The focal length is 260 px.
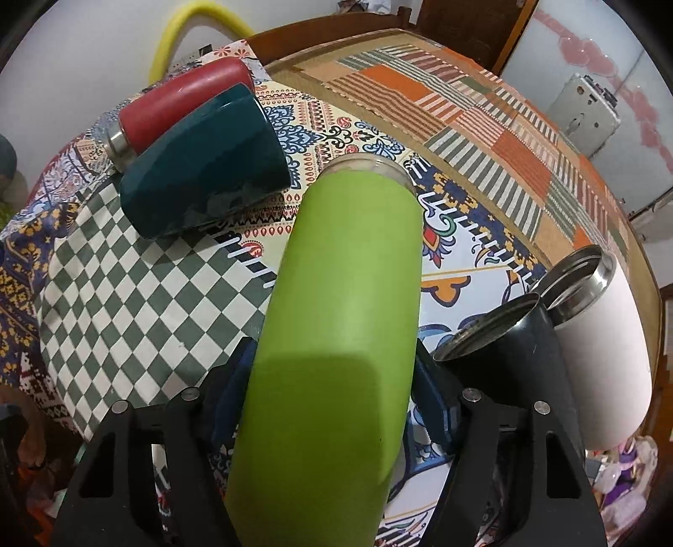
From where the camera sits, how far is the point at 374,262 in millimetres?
86

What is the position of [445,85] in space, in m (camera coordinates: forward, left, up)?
(0.543, -0.339, 0.564)

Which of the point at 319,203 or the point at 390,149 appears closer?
the point at 319,203

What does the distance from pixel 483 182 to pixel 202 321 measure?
0.52 meters

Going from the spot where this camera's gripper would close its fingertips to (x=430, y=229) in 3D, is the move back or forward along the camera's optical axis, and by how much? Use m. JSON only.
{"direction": "forward", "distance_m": 0.034}

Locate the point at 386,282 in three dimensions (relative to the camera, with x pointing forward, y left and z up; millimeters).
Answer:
(85, -19, -1)

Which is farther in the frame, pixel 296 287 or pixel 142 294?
pixel 142 294

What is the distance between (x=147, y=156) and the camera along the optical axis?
0.10 m

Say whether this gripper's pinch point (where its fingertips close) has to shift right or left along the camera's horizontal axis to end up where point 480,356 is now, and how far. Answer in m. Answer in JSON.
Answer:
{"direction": "right", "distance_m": 0.057}

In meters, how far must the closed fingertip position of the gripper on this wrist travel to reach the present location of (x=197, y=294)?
0.08

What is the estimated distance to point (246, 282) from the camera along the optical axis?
142 mm

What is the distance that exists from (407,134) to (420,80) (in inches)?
11.49

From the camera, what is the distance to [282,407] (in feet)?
0.24

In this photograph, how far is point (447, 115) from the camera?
1.602 feet

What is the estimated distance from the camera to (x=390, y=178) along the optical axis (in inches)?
4.04

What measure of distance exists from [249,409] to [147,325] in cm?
9.5

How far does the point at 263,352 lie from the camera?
3.40 inches

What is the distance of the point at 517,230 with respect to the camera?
0.40 meters

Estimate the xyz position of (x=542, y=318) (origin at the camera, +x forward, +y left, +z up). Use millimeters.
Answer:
(81, -89, -16)

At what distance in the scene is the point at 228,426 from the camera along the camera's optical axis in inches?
2.83

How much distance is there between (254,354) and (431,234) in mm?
132

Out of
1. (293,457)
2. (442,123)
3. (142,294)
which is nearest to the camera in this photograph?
(293,457)

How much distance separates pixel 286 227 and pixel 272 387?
103 mm

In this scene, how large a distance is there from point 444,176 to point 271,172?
14.4 centimetres

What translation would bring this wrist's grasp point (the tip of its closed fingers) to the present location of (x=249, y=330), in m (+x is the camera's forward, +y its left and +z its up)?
(0.003, 0.044, 0.009)

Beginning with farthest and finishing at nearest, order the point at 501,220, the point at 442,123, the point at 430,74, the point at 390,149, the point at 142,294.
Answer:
1. the point at 430,74
2. the point at 442,123
3. the point at 501,220
4. the point at 390,149
5. the point at 142,294

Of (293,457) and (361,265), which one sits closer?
(293,457)
